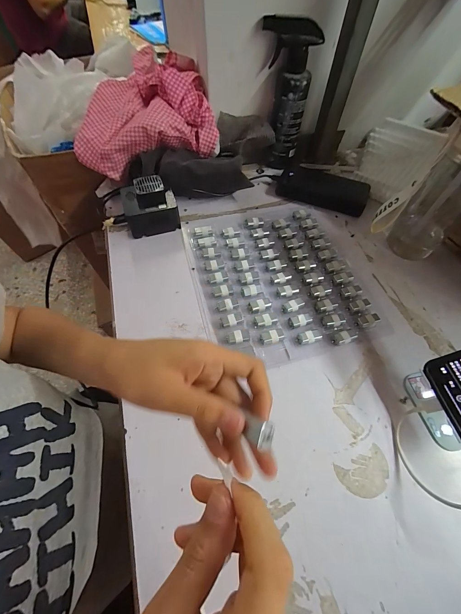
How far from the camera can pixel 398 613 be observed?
0.697ft

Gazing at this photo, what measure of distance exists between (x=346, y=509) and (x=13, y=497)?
10.72 inches

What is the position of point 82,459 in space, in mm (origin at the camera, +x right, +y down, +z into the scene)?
(-138, 143, 249)

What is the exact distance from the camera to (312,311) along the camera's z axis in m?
0.348

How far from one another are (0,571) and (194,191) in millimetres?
470

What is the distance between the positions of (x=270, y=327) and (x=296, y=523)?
0.196 meters

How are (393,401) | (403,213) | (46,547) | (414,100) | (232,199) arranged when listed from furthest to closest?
(414,100) > (232,199) > (403,213) > (393,401) > (46,547)

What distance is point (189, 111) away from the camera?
0.428 meters

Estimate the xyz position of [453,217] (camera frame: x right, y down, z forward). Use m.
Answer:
(0.300, -0.120, 0.351)

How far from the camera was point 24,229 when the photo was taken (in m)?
0.552

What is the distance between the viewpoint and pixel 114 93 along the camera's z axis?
465 mm

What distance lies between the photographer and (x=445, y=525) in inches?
9.48

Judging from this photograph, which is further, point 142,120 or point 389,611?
point 142,120

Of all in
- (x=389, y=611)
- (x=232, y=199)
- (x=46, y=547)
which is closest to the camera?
(x=46, y=547)

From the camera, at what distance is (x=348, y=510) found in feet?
0.811

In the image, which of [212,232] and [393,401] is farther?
[212,232]

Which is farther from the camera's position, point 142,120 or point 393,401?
point 142,120

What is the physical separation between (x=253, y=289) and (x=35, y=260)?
138.5 centimetres

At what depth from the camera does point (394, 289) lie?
37.8cm

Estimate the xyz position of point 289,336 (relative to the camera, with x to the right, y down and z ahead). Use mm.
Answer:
(75, 37, 331)

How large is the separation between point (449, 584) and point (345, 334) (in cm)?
23.1

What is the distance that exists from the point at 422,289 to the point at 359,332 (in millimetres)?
138

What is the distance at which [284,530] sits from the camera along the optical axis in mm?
238
